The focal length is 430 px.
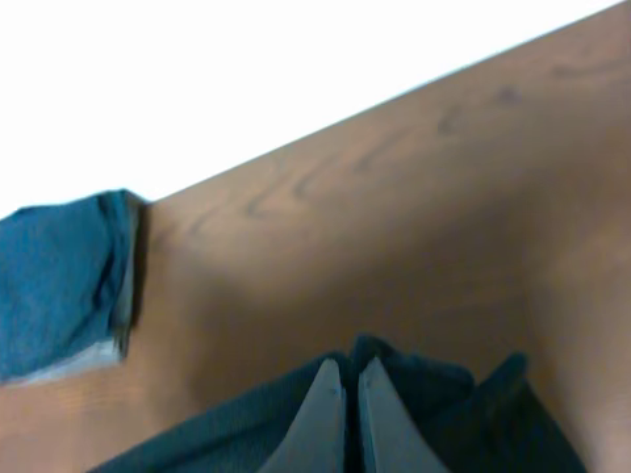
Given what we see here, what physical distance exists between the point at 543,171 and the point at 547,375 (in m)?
0.25

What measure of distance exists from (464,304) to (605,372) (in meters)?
0.16

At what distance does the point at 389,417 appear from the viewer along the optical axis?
2.67 inches

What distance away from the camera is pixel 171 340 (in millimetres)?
692

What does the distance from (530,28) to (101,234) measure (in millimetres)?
738

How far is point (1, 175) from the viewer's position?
69.8 cm

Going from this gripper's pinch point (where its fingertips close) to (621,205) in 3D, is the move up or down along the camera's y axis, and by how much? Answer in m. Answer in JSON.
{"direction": "up", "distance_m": 0.070}

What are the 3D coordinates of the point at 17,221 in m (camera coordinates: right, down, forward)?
(-0.519, -0.027, 0.785)

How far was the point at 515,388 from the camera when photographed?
434 mm

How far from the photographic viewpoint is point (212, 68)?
563mm

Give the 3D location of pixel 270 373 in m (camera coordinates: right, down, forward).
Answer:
(-0.061, 0.189, 0.593)

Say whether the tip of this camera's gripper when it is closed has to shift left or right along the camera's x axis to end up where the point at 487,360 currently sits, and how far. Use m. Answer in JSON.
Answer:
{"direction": "right", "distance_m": 0.189}

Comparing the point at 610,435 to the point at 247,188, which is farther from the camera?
the point at 247,188

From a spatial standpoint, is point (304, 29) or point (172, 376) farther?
point (172, 376)

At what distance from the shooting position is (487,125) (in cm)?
56.9

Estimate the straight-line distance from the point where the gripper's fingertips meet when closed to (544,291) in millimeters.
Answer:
453

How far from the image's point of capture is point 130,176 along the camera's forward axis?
741 mm

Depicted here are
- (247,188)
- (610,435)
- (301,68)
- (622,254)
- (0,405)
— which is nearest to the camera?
(610,435)

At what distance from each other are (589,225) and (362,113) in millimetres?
367

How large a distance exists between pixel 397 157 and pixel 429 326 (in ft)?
0.82

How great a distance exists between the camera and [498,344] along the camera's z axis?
47.2cm

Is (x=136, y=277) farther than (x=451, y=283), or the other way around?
(x=136, y=277)

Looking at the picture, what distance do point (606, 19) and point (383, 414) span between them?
27.09 inches

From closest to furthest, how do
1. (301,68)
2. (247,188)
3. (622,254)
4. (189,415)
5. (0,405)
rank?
(622,254) → (301,68) → (189,415) → (247,188) → (0,405)

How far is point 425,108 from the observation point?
624 millimetres

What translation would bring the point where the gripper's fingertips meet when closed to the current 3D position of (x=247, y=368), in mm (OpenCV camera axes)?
(-101, 152, 516)

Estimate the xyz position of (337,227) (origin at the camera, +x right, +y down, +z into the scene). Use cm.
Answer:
(3.3, -1.3, 62.4)
